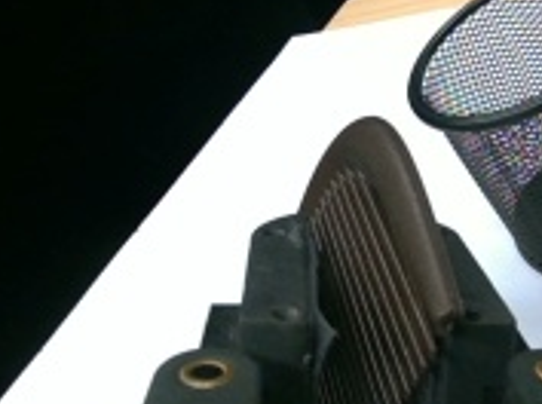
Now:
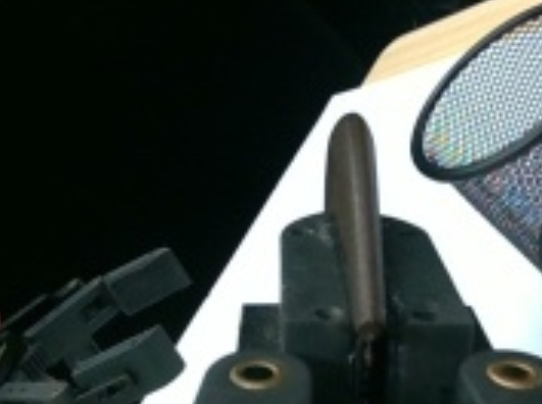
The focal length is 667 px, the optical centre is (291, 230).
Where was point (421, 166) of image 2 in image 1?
[417, 110]
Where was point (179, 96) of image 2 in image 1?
[117, 18]
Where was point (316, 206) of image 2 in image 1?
[267, 150]
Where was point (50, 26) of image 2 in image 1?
out of view
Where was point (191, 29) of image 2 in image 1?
out of view
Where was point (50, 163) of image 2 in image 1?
out of view
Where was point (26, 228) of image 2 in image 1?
out of view
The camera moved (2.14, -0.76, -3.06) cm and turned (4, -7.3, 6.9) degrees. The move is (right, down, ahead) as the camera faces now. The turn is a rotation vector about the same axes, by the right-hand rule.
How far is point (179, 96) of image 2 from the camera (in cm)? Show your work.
Match in image 1: (117, 18)
Lens distortion: small
Corrected for the turn = (117, 18) rotated by (-4, 7.3, -6.9) degrees = (187, 89)
Shift in x = 187 - 179 = 8 px, too small to triangulate
Depth ≈ 135.2 cm
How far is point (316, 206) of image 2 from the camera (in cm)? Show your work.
Match in image 1: (267, 150)
Lens distortion: small
Corrected for the turn = (267, 150) rotated by (-4, 7.3, -6.9) degrees = (345, 195)
Shift in x = 345 - 316 = 29 px
Pixels from centre = 345 - 291 = 54 px
Depth = (focal length × move right - pixels from centre × move ahead) / shift = (667 × 2.14 - 54 × (-3.06)) / 29 = (1427.38 - (-165.24)) / 29 = 1592.62 / 29 = 54.9 cm
